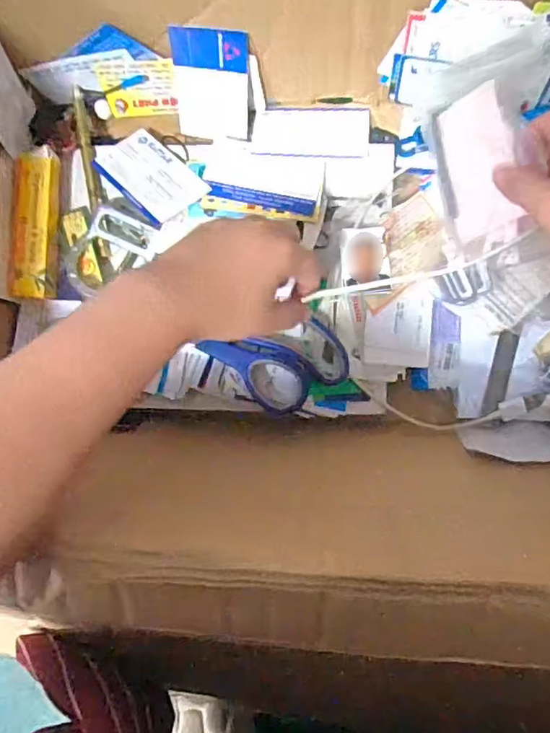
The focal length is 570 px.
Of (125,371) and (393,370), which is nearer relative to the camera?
(125,371)

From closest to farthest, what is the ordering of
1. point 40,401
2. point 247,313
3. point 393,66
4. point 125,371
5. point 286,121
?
1. point 40,401
2. point 125,371
3. point 247,313
4. point 393,66
5. point 286,121

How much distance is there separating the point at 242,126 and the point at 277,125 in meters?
0.028

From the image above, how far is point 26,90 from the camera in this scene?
17.41 inches

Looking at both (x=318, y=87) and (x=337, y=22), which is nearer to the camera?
(x=337, y=22)

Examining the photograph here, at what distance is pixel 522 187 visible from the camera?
306 millimetres

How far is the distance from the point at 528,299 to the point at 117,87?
0.349 m

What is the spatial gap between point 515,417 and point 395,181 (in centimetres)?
20.5

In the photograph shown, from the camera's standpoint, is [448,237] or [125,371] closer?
[125,371]

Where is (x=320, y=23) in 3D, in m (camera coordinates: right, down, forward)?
(0.030, -0.231, 0.386)

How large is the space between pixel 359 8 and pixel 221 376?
26.3cm

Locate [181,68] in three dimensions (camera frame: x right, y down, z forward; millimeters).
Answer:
(-69, -221, 425)

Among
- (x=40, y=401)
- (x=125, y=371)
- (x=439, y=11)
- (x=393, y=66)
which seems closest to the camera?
(x=40, y=401)

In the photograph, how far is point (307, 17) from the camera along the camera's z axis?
382 millimetres

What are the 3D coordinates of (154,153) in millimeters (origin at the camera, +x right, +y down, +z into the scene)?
(-94, -166, 447)

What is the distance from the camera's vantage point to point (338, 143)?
43.9 cm

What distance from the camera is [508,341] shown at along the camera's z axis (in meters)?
0.426

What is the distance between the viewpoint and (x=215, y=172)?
17.16 inches

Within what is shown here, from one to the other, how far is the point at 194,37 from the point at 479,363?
312mm

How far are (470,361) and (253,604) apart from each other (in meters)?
0.272

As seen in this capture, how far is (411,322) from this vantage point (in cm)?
43.3

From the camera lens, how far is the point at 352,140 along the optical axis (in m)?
0.440

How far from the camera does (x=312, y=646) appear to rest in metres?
0.238
